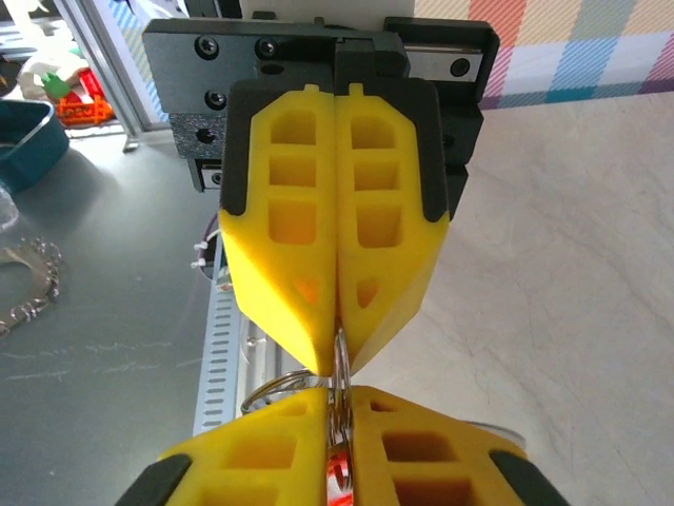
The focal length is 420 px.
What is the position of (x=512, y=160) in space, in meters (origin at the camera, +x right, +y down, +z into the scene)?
(0.267, -0.139, 0.611)

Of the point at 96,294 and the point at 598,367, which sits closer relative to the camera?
the point at 598,367

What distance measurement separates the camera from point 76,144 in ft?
2.305

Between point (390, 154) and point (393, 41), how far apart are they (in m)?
0.040

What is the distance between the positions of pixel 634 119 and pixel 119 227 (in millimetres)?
803

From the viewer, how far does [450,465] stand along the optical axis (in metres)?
0.061

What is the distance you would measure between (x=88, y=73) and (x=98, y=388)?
0.654 metres

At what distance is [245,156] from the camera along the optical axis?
92mm

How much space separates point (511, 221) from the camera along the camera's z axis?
539 mm

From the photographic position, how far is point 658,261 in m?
0.486

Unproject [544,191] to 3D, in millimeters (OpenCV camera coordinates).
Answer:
(294, -87, 569)

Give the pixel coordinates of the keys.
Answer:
[337,471]

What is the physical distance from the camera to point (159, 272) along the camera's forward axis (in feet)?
1.721

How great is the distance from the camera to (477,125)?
0.448 ft

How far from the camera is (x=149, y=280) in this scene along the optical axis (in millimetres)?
517

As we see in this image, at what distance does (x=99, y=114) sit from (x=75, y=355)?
1.584 ft

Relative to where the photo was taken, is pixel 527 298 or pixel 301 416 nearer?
pixel 301 416

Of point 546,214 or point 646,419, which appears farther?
point 546,214
